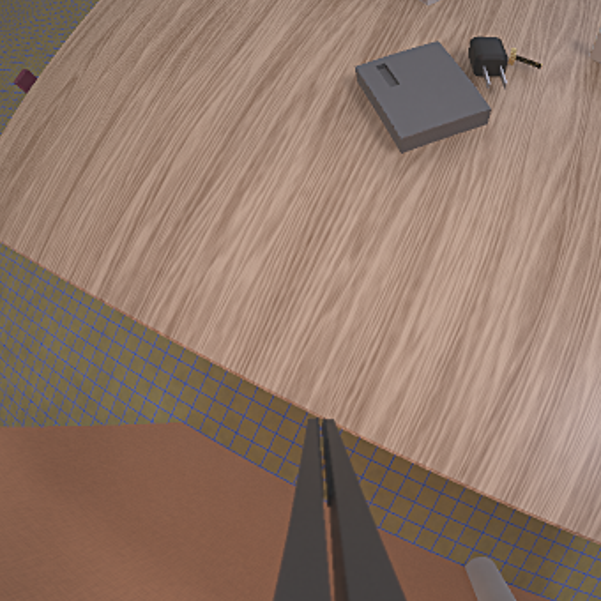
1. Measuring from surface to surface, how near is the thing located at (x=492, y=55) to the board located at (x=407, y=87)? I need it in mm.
12 millimeters.
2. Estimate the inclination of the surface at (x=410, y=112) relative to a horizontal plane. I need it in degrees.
0°.
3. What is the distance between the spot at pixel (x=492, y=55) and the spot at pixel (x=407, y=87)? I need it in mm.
70 millimeters.
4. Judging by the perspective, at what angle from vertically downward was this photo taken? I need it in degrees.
19°.
